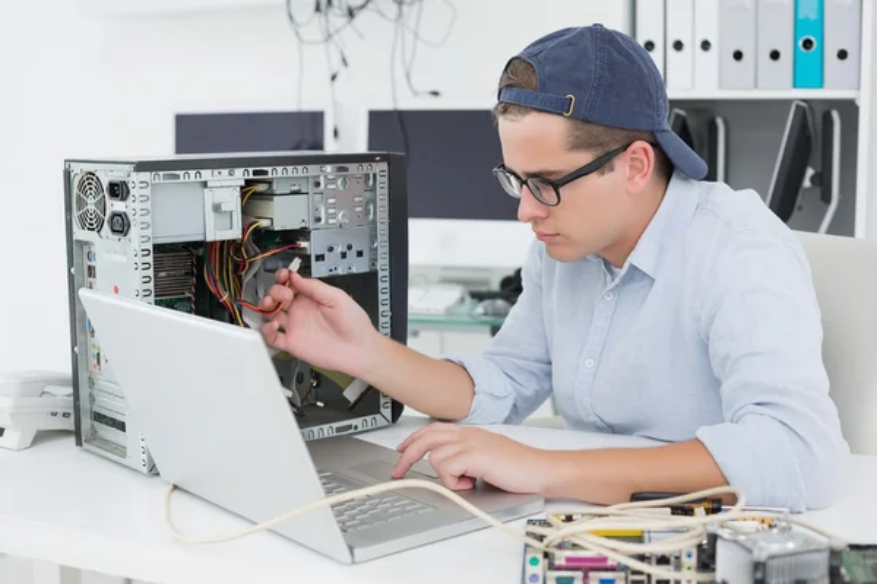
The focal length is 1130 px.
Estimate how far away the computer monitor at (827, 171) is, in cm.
289.3
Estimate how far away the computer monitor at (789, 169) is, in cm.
286.5
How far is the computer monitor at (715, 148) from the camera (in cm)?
298.8
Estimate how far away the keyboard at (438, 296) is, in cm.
310.7
